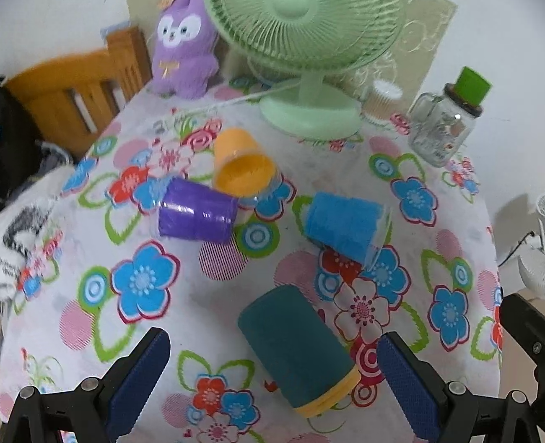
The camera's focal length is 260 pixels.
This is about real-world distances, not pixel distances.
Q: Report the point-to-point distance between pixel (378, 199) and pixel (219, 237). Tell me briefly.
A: roughly 22.5 cm
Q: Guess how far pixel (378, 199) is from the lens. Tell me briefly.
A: Roughly 34.0 cm from the viewpoint.
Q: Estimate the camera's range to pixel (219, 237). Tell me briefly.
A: It's 25.4 cm away.
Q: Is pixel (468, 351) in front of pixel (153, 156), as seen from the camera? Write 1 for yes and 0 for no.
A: 1
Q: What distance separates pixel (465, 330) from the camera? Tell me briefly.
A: The depth is 24.8 cm.
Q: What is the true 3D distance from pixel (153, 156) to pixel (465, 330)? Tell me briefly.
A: ~51.0 cm
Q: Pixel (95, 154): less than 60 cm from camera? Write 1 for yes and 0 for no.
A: 1
